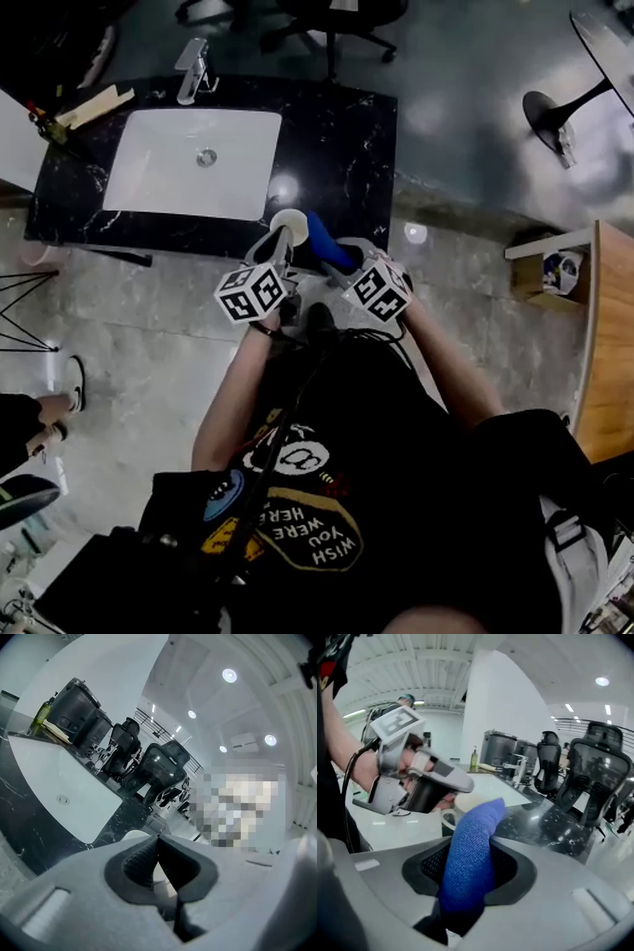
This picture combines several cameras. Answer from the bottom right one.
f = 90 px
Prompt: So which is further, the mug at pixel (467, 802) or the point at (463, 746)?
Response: point at (463, 746)

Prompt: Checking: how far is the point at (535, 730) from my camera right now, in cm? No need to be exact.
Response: 202

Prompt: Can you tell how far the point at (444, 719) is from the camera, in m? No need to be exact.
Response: 3.38

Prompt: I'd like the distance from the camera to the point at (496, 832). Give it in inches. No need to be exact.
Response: 8

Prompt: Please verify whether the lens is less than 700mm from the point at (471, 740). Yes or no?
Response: No.

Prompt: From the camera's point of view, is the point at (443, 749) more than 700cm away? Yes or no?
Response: No.

